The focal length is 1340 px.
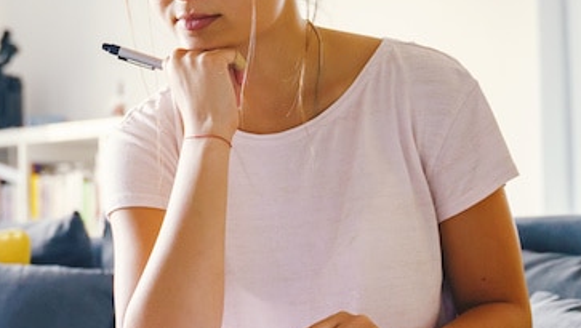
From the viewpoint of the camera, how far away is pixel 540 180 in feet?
11.9

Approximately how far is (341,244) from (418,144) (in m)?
0.14

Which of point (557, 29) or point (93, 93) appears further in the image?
point (93, 93)

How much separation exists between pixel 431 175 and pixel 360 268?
0.13 meters

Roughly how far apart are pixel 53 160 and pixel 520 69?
163cm

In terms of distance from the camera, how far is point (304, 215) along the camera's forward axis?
1.46 meters

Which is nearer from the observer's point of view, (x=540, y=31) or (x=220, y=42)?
(x=220, y=42)

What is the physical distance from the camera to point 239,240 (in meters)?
1.46

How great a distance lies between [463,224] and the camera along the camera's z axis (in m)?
1.43

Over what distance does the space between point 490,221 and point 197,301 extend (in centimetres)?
32

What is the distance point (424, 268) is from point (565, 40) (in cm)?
231

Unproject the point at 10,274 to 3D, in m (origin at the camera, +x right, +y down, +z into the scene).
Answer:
(-0.52, 0.21, 2.49)

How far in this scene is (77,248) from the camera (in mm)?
2742

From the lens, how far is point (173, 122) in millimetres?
1550

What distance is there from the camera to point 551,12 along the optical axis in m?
3.62

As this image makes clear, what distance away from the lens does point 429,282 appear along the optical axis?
1429 mm

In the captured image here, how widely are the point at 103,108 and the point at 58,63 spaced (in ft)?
0.91

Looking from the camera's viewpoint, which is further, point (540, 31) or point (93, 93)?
point (93, 93)

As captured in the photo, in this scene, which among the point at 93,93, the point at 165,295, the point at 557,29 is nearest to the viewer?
the point at 165,295

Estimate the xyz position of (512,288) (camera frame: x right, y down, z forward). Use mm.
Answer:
(230, 129, 1409)

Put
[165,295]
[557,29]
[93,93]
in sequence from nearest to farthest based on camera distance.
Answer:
[165,295]
[557,29]
[93,93]

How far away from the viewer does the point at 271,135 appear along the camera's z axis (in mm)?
1502

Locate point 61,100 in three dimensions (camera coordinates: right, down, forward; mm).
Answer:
(-786, -220, 4575)
